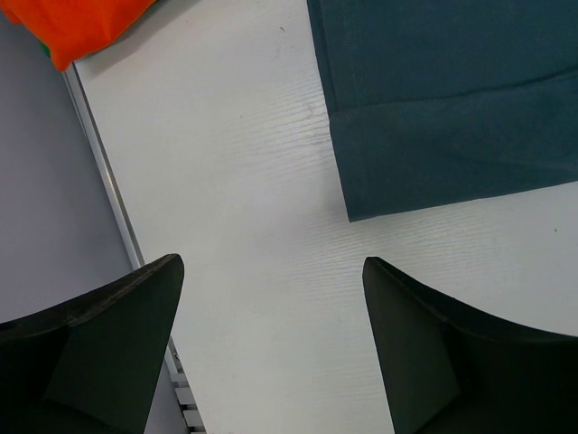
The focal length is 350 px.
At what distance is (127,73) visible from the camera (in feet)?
1.019

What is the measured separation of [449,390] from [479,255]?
22.8cm

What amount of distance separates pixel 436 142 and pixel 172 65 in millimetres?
223

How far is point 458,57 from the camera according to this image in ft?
0.798

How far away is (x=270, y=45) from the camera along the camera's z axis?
0.275 meters

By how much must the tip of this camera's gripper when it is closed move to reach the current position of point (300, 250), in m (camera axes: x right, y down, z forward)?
(0.018, 0.008, 0.159)

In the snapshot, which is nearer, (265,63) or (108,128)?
(265,63)

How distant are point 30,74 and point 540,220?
44.8cm

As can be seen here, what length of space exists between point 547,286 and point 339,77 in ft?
0.731

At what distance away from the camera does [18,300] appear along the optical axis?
0.281 m

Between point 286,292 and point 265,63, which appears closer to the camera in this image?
point 265,63

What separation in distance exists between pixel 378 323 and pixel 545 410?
7.6cm

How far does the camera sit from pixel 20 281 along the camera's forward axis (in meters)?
0.284

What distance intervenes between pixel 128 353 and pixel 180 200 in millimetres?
238

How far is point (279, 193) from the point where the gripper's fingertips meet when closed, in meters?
0.157

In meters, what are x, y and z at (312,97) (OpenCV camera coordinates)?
(0.021, -0.098, 0.276)

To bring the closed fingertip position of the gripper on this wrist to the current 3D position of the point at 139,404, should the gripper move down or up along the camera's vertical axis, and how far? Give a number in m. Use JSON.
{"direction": "down", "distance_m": 0.040}

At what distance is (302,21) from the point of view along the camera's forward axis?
26.5 cm

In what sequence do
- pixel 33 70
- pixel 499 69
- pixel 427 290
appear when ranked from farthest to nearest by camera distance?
pixel 33 70 > pixel 499 69 > pixel 427 290

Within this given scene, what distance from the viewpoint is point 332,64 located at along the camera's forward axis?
0.265 metres

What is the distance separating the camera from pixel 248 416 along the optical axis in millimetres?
366

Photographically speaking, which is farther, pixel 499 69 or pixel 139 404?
pixel 499 69

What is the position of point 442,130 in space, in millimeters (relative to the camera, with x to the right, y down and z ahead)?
(112, -65, 250)

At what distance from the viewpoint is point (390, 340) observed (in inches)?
4.49

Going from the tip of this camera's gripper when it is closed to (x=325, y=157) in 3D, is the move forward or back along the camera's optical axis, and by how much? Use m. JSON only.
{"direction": "forward", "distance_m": 0.135}

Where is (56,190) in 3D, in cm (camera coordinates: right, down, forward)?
(-21.5, -3.0, 32.8)

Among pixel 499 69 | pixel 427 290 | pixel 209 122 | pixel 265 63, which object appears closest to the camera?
pixel 427 290
